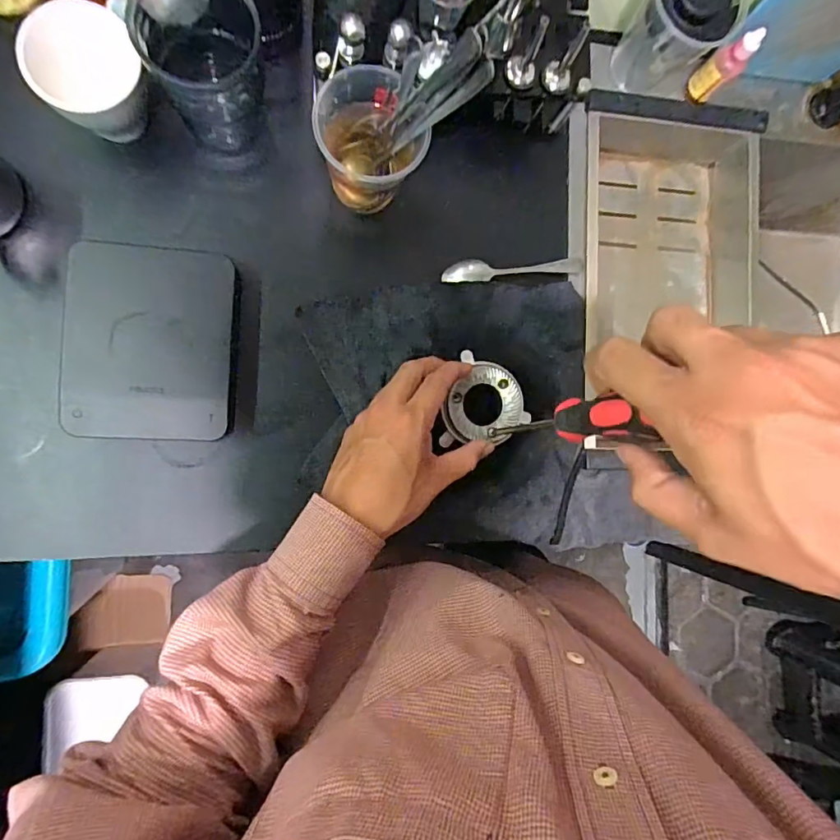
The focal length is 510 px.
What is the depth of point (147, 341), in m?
0.41
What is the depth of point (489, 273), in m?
0.50
